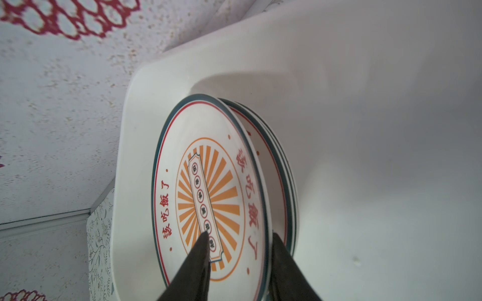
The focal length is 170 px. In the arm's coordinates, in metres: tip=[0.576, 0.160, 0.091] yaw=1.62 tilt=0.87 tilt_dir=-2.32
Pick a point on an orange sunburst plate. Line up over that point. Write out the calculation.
Orange sunburst plate: pixel (208, 182)
Spot straight below the gripper: (257, 234)
Offset right in the image ≈ -0.062 m
Offset up in the image ≈ 0.027 m
Image right, in the arm's axes = (cos(yaw), sin(yaw)) = (cos(1.62), sin(1.62)) = (-0.049, 0.999)
Image up, in the arm's axes = (-sin(yaw), cos(yaw)) = (-0.999, -0.049)
Move = offset right * image right + offset up * image up = -0.062 * (-0.049, 0.999) + 0.027 * (-0.999, -0.049) = (-0.024, -0.063) m
New position = tip + move = (0.576, 0.160) + (-0.024, -0.063) = (0.552, 0.097) m
Length of the move = sqrt((-0.024)^2 + (-0.063)^2) = 0.067 m
Lined up before the move (within 0.02 m)? 0.067 >= 0.02, so no
